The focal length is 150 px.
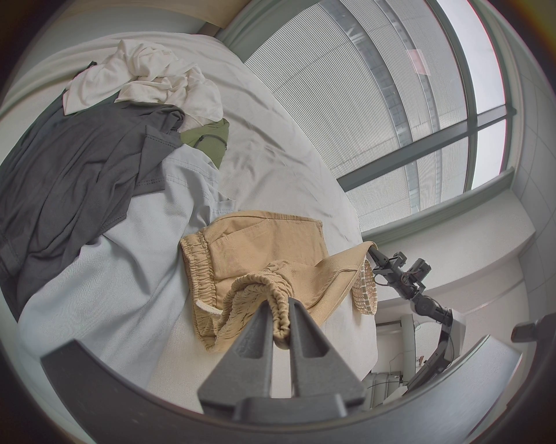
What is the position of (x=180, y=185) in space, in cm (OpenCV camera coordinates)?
(-12.3, -4.8, 16.8)

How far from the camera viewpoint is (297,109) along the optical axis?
37.46 inches

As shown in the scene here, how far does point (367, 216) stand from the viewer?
1.629 metres

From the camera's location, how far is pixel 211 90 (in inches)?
9.06

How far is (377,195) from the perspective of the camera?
1400mm

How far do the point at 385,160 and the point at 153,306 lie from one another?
1.670m

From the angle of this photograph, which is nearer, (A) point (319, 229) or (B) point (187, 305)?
(B) point (187, 305)

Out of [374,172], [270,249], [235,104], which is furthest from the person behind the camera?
[374,172]

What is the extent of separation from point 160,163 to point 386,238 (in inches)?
87.34

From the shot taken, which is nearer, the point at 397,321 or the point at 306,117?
the point at 306,117

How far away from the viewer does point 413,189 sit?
1258 millimetres

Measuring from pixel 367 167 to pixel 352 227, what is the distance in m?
0.678

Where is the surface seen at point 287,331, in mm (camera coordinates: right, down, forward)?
(5, 53, 63)

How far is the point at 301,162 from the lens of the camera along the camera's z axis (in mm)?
622

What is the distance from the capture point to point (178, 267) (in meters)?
0.154

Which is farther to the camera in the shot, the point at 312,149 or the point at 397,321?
the point at 397,321

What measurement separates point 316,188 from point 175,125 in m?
0.596

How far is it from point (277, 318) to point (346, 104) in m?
1.344

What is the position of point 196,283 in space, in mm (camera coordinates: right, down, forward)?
(-92, 70, 152)

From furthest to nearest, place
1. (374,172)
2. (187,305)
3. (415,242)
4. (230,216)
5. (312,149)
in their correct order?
(415,242), (374,172), (312,149), (230,216), (187,305)

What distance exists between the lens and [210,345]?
0.141 metres

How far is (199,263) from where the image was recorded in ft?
0.527

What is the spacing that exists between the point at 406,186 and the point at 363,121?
0.852m
